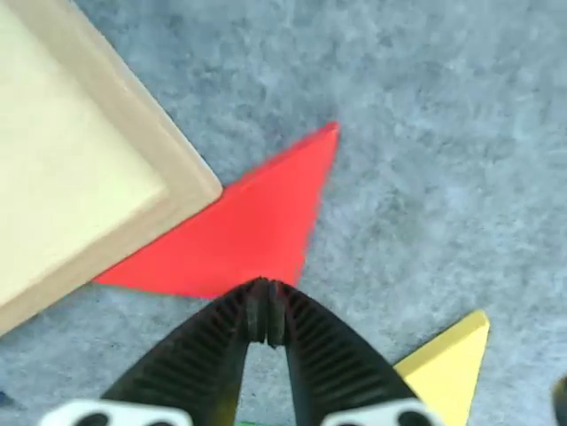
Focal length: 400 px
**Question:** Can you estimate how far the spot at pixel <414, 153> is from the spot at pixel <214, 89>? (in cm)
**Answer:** 6.1

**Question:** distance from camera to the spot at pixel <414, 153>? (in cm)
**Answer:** 12.0

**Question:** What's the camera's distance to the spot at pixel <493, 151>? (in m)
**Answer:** 0.120

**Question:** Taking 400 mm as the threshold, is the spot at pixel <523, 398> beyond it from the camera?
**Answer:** No.

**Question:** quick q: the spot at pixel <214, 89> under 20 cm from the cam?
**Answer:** Yes.

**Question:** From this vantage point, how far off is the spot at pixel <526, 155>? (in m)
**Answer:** 0.121

